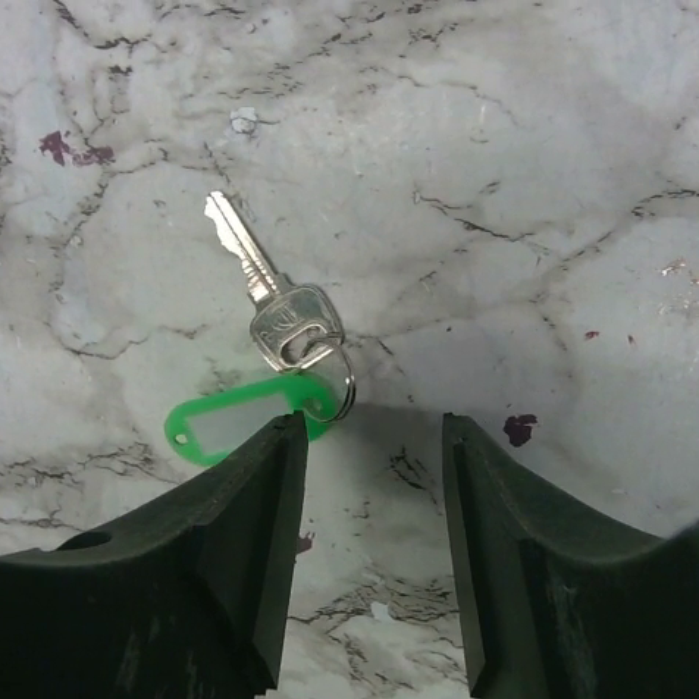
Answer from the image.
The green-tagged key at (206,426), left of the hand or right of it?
Looks like left.

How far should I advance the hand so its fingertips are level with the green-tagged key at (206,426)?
0.016 m from the fingertips.

